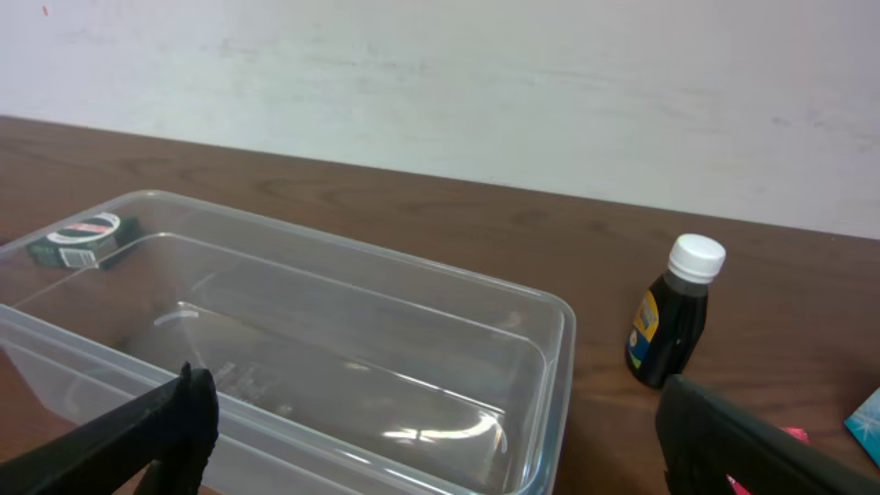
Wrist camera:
> Between the bottle and the white cap seen at column 697, row 253, which one is actually smaller? Format: JSON
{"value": "white cap"}
> vertically in the picture, does the white cap seen at column 697, row 253 go down or up to reach the container seen at column 387, row 358? Format: JSON
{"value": "down"}
> Seen from the wrist camera, is moving the white cap seen at column 697, row 253 toward the container seen at column 387, row 358 a move to the right or to the left? Format: JSON
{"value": "left"}
> Taking the container seen at column 387, row 358 as reference, does the bottle lie to the right or left of it in the picture? Format: JSON
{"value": "right"}
